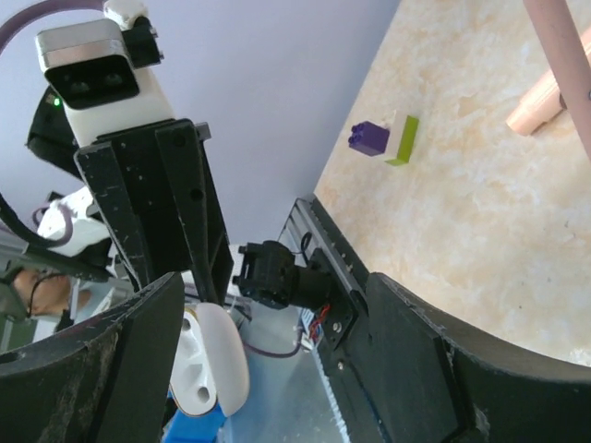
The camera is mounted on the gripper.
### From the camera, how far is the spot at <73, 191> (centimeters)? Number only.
78.2

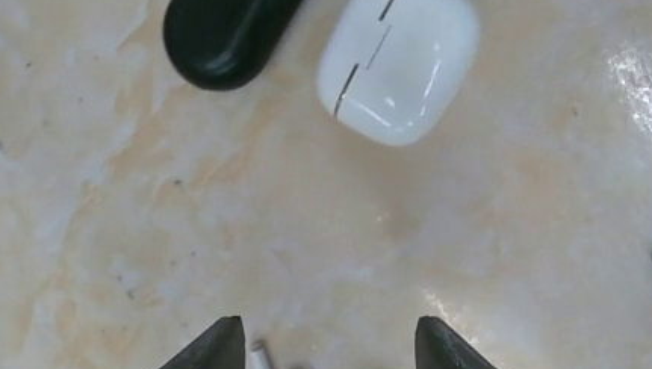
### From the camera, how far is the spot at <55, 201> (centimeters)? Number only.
27.5

